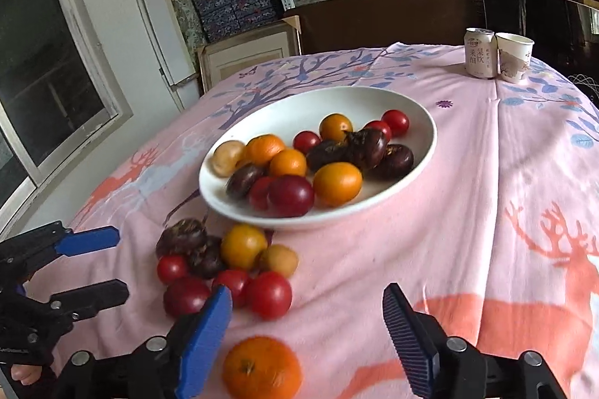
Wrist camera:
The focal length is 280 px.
Tell me the distance from the camera to the paper cup @ 513,47. (in centimeters) Return JSON.
=> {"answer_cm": 31.4}
To grasp the red tomato @ 269,292, what opening width is needed? (in centimeters) Return JSON.
=> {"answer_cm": 3.1}
The orange @ 261,372 or the white plate: which one is farther away from the camera? Return JSON.
=> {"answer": "white plate"}
